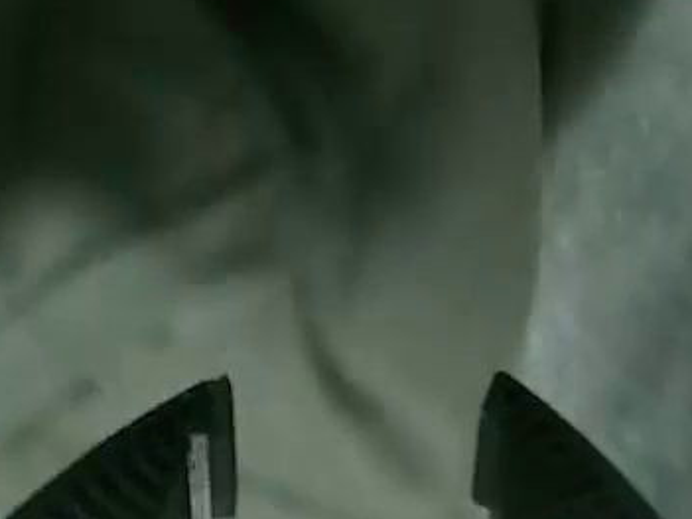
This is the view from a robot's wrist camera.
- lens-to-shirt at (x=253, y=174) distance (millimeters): 159
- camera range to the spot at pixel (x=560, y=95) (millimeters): 166
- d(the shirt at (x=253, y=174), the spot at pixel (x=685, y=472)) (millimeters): 116
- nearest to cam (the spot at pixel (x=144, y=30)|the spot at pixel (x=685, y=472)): spot at pixel (x=144, y=30)
